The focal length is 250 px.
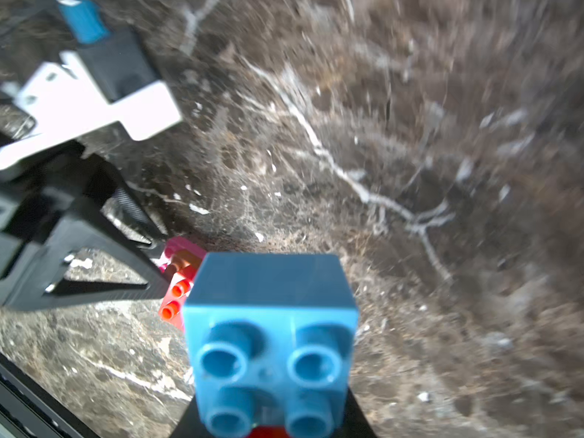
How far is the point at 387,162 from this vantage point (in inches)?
7.92

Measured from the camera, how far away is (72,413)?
9.20 inches

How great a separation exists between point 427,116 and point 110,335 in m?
0.33

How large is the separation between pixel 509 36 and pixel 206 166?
0.24 metres

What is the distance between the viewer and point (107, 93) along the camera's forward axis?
0.393 feet

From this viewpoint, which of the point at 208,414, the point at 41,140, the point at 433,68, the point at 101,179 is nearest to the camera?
the point at 208,414

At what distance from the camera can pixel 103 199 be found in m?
0.17

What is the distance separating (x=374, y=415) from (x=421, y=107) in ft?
0.76

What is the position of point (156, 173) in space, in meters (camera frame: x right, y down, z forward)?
(-0.121, -0.037, 0.213)

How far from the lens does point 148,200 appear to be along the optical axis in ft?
0.70

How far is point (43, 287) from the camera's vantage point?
122 mm

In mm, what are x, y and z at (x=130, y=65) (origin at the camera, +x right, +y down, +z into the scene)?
(-82, -73, 120)

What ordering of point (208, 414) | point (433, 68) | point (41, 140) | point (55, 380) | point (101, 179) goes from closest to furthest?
point (208, 414) → point (41, 140) → point (101, 179) → point (433, 68) → point (55, 380)

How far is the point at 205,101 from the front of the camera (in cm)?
20.7

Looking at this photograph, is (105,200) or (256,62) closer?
(105,200)

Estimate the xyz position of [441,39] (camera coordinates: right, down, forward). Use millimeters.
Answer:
(106, -120, 194)

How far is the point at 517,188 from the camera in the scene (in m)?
0.20

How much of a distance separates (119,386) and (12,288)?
16.9cm

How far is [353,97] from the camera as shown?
200 millimetres

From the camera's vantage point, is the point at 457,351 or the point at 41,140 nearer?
the point at 41,140

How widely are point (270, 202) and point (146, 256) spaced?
0.10 m

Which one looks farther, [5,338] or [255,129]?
[5,338]

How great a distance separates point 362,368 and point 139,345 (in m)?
0.21
